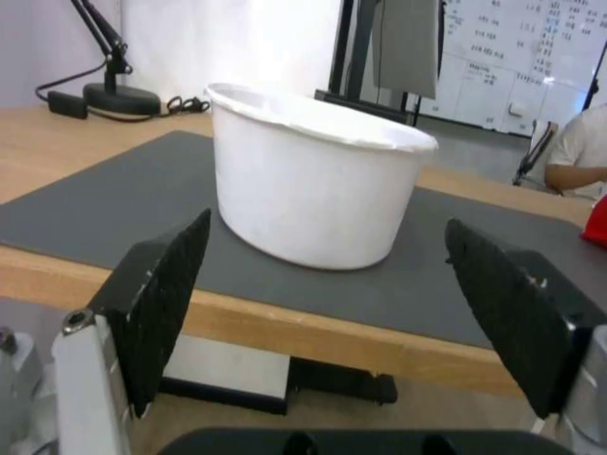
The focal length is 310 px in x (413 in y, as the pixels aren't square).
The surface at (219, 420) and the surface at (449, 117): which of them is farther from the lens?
surface at (449, 117)

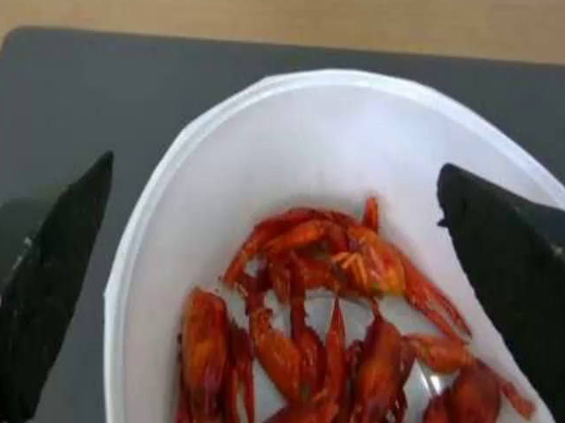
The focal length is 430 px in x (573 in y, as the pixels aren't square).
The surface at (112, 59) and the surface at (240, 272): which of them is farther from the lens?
surface at (112, 59)

